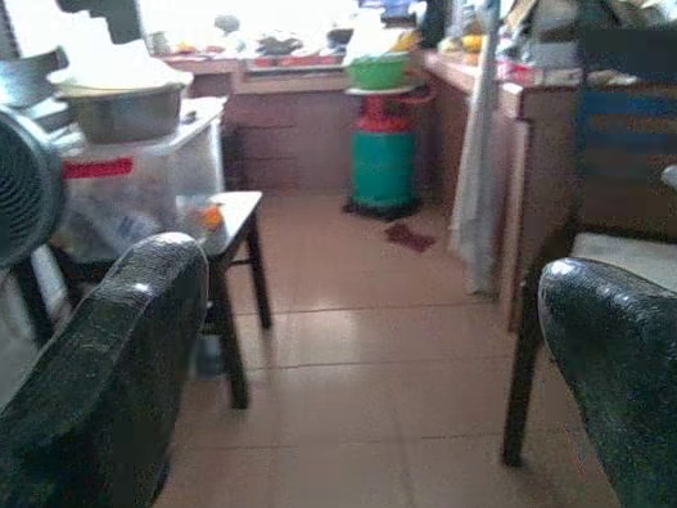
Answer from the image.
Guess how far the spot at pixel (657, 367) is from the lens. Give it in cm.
approximately 6.9 cm

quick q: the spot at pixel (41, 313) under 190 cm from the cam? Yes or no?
yes

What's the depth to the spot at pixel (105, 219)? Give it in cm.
approximately 103.4 cm

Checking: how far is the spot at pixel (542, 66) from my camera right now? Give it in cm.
approximately 118.6 cm

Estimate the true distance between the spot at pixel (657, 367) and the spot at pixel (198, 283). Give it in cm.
approximately 7.4 cm

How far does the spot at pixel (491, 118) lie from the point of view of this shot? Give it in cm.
approximately 138.8 cm

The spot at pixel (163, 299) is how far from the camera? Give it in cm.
approximately 7.9 cm

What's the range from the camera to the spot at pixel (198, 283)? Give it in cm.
approximately 9.7 cm

